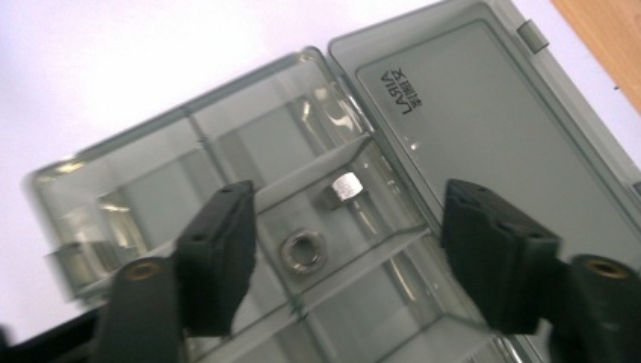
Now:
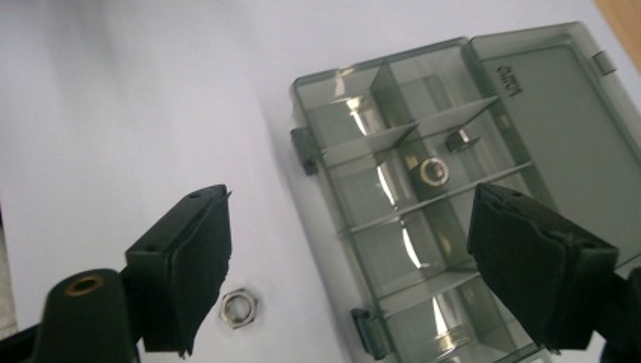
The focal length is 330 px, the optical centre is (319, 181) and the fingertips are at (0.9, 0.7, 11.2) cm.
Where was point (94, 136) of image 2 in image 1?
out of view
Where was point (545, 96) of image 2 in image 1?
[456, 99]
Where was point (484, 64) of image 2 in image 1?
[359, 76]
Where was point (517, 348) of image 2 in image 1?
out of view
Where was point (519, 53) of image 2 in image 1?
[412, 46]
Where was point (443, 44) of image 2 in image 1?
[280, 64]
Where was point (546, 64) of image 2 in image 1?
[454, 52]
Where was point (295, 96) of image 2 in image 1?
[38, 198]
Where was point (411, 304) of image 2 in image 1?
out of view
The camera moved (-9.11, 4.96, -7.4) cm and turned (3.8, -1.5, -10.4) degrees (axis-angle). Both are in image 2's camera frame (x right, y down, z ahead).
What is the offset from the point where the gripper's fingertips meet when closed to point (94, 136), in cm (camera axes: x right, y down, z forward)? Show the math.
Same point in image 1: out of view, so can't triangulate
Estimated depth ≈ 21.9 cm
Right of the camera ≈ -15.1 cm
Down from the camera ≈ -3.0 cm
From the fingertips = (right, down, depth) − fingertips = (-15.1, -3.0, 21.9) − (0.9, 0.7, 11.2) = (-16.0, -3.7, 10.7) cm
Between the fingers? no
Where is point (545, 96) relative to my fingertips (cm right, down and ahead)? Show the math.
Same point in image 1: (456, 99)
Lens distortion: small
Without the rotation = (456, 99) rotated by (-3.8, 1.5, 10.4) degrees = (475, 148)
Parallax in x = 475 − 545 = -70 px
Pixels from centre = 475 − 319 = 156 px
Depth = (focal length × move right − pixels from centre × move ahead) ÷ parallax = (330 × (-9.11) − 156 × (-7.4)) ÷ (-70) = (-3006.3 − (-1154.4)) ÷ (-70) = -1851.9 ÷ (-70) = 26.5 cm
Right of the camera ≈ 18.3 cm
Down from the camera ≈ -7.0 cm
From the fingertips = (right, down, depth) − fingertips = (18.3, -7.0, 26.5) − (0.9, 0.7, 11.2) = (17.4, -7.7, 15.3) cm
Between the fingers? no
